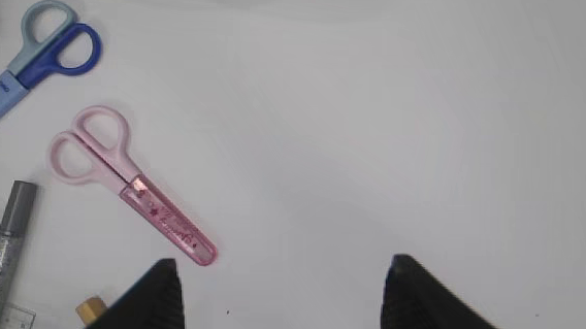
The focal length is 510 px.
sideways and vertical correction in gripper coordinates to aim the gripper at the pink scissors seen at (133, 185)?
left by 8.6 cm, down by 6.5 cm
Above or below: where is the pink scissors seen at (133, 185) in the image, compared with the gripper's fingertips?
above
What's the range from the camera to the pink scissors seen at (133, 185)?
30.7 cm
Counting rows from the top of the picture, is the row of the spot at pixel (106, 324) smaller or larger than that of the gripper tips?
larger
